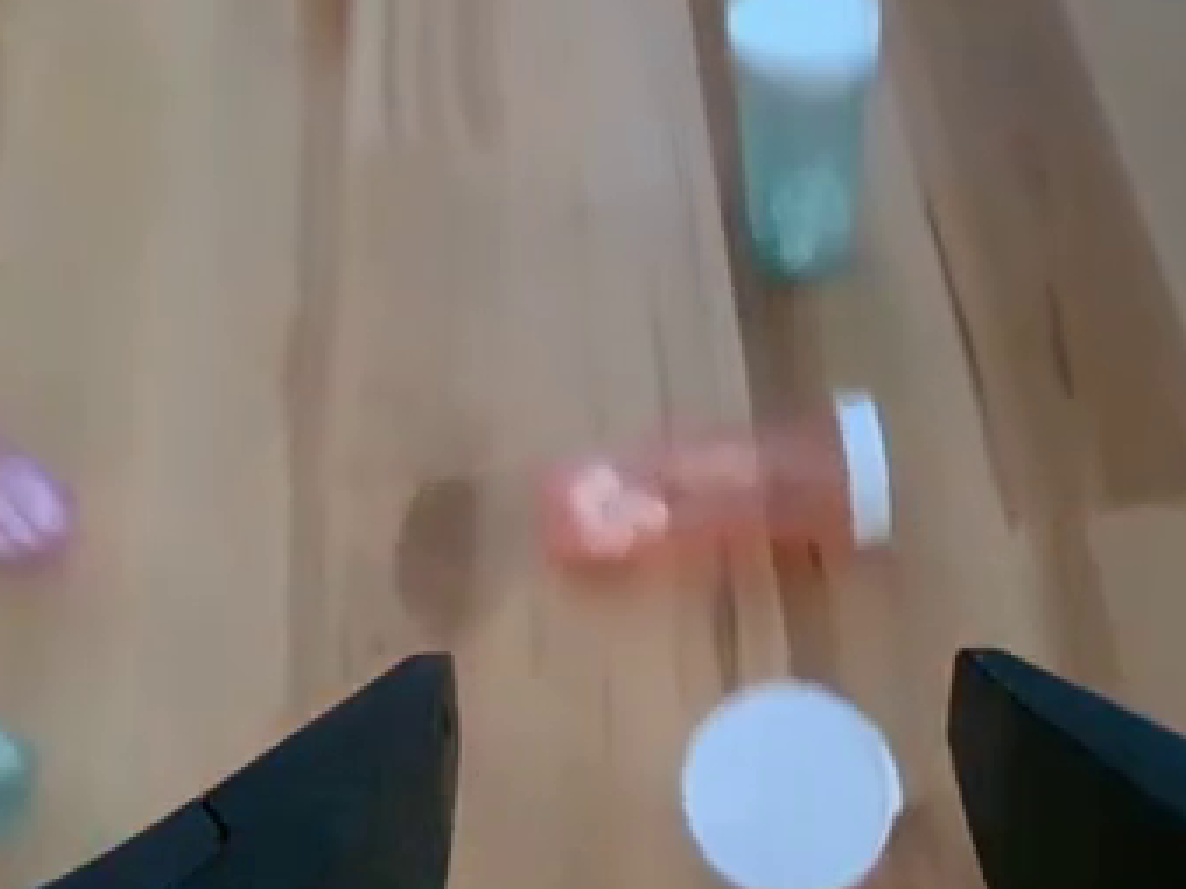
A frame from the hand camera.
Edge to edge, the white cap spans 2.7 centimetres.
